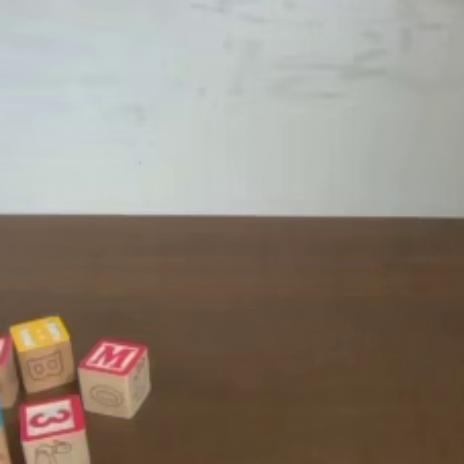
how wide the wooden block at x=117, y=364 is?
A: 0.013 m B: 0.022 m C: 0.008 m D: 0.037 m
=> D
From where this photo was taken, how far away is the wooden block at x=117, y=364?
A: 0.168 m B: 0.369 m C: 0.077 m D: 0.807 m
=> B
